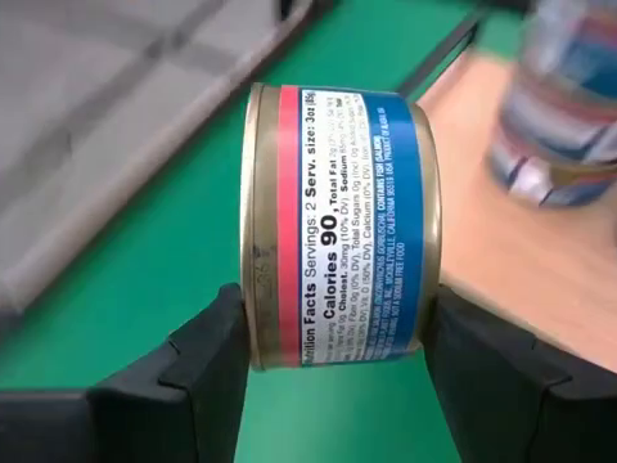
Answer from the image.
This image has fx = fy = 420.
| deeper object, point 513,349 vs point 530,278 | point 530,278 |
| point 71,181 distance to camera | 1.70 metres |
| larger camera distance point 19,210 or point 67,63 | point 67,63 |
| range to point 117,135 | 1.82 metres |
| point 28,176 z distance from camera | 1.73 metres |
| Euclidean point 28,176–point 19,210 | 0.18 metres |
